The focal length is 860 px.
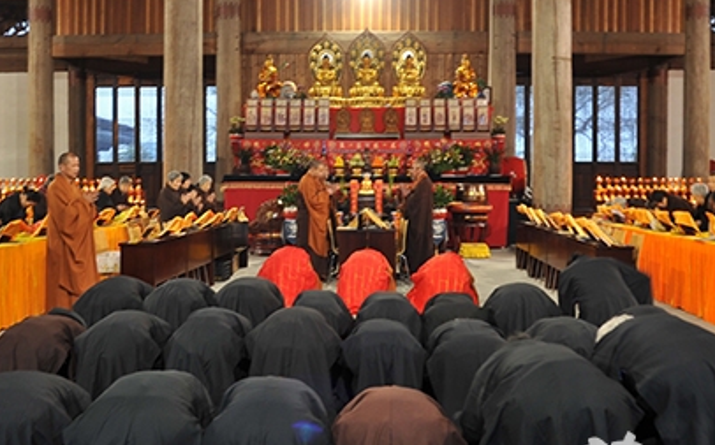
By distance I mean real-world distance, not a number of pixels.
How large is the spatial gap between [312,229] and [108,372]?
710cm

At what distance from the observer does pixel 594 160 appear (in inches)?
870

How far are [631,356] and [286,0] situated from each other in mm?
17610

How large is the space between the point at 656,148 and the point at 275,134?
383 inches

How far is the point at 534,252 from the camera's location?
1159 cm

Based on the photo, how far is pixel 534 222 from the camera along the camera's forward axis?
11.9 metres

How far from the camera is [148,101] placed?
2289 cm

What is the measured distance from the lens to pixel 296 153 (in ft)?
53.5

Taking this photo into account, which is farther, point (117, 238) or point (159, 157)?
point (159, 157)

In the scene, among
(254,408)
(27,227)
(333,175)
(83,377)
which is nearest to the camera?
(254,408)

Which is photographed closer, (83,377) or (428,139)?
(83,377)

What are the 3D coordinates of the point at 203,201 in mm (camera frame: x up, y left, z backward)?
(323, 2354, -13073)

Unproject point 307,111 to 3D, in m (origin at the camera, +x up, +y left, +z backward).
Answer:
(2.25, 1.02, -17.39)

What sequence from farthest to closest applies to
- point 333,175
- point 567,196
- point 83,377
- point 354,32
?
1. point 354,32
2. point 333,175
3. point 567,196
4. point 83,377

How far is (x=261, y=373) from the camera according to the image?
13.6 feet

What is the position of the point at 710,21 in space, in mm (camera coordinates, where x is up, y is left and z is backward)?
(4815, -8462, -20758)

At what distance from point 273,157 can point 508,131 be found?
19.2 ft

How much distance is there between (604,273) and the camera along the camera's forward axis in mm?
5485

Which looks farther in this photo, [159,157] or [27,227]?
[159,157]

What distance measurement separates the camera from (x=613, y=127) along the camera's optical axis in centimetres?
2222

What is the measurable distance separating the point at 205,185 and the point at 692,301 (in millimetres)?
7483

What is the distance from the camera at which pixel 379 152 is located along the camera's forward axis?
57.6 ft

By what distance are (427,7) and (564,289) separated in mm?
15052
